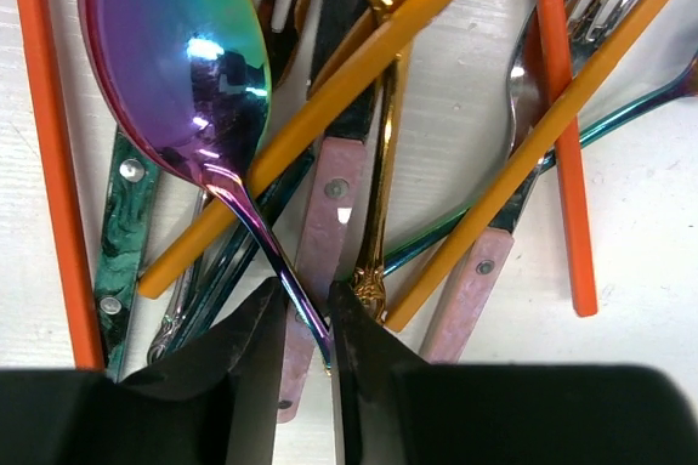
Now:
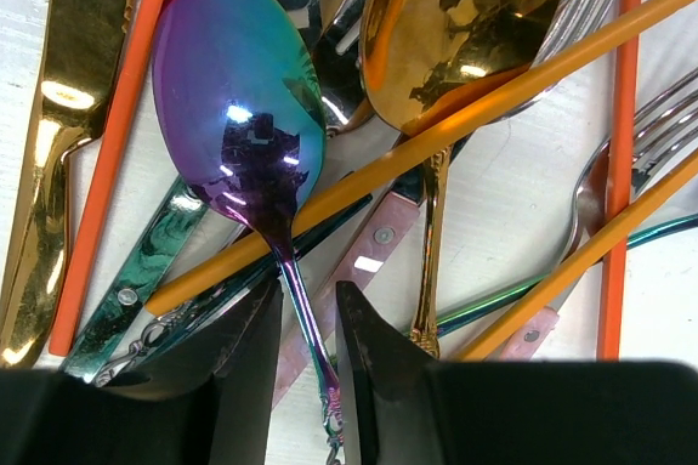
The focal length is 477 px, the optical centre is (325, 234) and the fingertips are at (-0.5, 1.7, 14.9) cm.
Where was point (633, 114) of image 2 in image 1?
out of view
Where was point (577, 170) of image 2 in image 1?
[504, 52]
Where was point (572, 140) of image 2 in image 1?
[487, 13]
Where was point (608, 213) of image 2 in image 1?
[549, 96]
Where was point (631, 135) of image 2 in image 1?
out of view
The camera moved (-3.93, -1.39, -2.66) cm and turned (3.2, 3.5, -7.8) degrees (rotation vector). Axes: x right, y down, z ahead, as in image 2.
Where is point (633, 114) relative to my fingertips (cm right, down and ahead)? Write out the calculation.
In image 1: out of view, so can't triangulate
Depth: about 14.4 cm
Right of the camera = (x - centre x) * depth / focal length = (633 - 325) * 14.4 / 477 = 9.3 cm
Down from the camera = (y - centre y) * depth / focal length = (114 - 234) * 14.4 / 477 = -3.6 cm
Offset = (right, down, depth) - fingertips = (9.3, -3.6, 14.4) - (-0.5, 1.7, 14.9) = (9.8, -5.3, -0.5) cm
Would the fingertips close on that exact spot? no
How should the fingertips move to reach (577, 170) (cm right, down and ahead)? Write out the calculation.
In image 1: (504, 52)
Lens distortion: small
With the camera's turn undone = (504, 52) rotated by (-3.2, -3.5, 7.8) degrees = (489, 108)
Shift in x = 489 - 577 = -88 px
Pixels from centre = 489 - 325 = 164 px
Depth = (focal length * move right - pixels from centre * move ahead) / shift = (477 * (-3.93) - 164 * (-2.66)) / (-88) = (-1874.61 - (-436.24)) / (-88) = -1438.37 / (-88) = 16.3 cm
Right of the camera = (x - centre x) * depth / focal length = (577 - 325) * 16.3 / 477 = 8.6 cm
Down from the camera = (y - centre y) * depth / focal length = (170 - 234) * 16.3 / 477 = -2.2 cm
Offset = (right, down, depth) - fingertips = (8.6, -2.2, 16.3) - (-0.5, 1.7, 14.9) = (9.1, -3.9, 1.4) cm
Would the fingertips close on that exact spot? no
